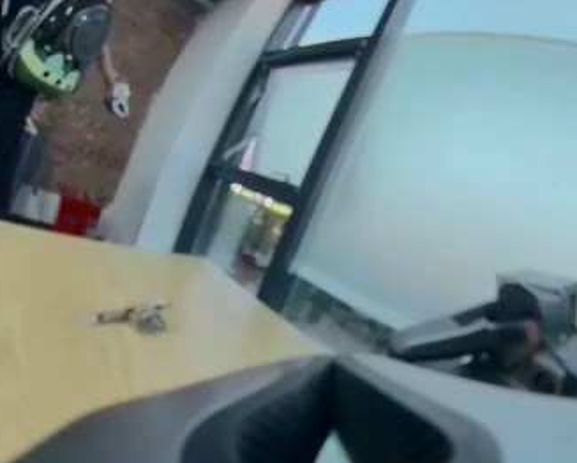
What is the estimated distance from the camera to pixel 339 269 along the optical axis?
3.660 ft

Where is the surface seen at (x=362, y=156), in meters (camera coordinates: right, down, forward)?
(0.331, -0.342, 1.143)

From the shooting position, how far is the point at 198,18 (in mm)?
2361

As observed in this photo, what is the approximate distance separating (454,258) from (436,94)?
707mm

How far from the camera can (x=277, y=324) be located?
632 millimetres

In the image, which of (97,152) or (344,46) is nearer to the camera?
(344,46)

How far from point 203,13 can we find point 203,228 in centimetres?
236.1

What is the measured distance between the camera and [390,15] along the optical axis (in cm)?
105.9

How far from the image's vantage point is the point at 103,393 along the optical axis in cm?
25.6

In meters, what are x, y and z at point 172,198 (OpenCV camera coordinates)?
(-0.786, -0.215, 1.751)

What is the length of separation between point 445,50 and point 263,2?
141.5 centimetres

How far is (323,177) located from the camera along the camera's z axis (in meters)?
1.161

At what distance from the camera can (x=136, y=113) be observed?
2.369 meters

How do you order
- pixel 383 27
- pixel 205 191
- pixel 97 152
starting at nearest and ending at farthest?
1. pixel 383 27
2. pixel 205 191
3. pixel 97 152

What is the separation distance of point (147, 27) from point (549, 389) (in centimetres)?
327.2

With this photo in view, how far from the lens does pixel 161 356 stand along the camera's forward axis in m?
0.369

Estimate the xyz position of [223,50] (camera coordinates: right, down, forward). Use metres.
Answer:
(-0.475, -1.214, 1.596)

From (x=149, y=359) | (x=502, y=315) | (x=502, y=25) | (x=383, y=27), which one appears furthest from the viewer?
(x=383, y=27)

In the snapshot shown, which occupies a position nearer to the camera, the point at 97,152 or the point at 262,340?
the point at 262,340

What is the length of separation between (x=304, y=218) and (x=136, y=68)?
238.5cm

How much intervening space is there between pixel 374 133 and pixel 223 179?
1.055 metres

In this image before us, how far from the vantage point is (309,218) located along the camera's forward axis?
47.01 inches

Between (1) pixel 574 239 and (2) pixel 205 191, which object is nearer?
(1) pixel 574 239
